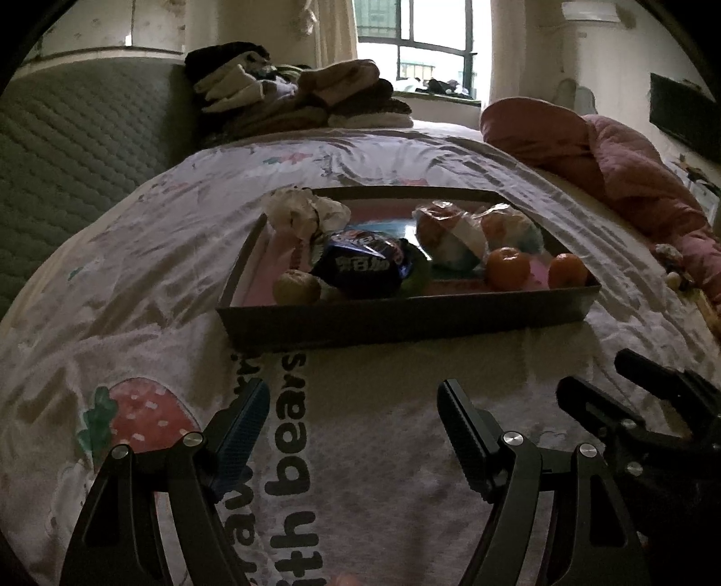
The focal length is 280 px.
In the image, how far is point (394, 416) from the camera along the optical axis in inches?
5.53

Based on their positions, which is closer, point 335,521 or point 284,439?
point 335,521

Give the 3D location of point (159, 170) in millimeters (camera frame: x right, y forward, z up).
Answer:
(-717, 731, 506)

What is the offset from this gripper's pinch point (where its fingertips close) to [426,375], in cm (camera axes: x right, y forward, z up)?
(4.2, 2.9, -0.5)

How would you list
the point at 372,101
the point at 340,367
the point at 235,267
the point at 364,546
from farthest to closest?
1. the point at 372,101
2. the point at 235,267
3. the point at 340,367
4. the point at 364,546

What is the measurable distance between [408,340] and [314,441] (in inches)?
3.50

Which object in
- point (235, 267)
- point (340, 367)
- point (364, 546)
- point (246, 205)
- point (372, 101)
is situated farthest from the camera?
point (372, 101)

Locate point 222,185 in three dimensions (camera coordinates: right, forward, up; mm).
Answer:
(-253, 445, 233)

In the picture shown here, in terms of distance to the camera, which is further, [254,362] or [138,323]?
[138,323]

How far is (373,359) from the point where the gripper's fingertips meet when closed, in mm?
42

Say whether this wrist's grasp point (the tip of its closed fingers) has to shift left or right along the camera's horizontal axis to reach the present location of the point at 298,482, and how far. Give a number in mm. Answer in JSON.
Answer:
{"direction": "left", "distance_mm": 28}

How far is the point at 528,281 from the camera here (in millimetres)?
219

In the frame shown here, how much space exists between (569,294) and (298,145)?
71.4cm

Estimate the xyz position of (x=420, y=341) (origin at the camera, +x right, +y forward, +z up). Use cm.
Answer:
(4.3, 18.1, -2.1)

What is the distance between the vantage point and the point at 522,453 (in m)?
0.062

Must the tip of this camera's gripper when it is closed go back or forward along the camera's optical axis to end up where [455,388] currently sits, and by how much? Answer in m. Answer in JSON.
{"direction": "back", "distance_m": 0.028}

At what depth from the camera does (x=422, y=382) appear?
0.156 m

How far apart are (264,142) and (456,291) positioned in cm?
81.5

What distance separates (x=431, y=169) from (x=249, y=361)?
19.70 inches

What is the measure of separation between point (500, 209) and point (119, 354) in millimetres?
354

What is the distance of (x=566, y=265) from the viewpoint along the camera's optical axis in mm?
185

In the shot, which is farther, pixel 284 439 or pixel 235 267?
pixel 235 267

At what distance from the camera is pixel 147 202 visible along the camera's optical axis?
0.429 metres

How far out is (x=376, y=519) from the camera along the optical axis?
101mm

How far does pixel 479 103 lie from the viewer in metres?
2.137

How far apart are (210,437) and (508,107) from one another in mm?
1047

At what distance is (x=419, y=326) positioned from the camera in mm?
174
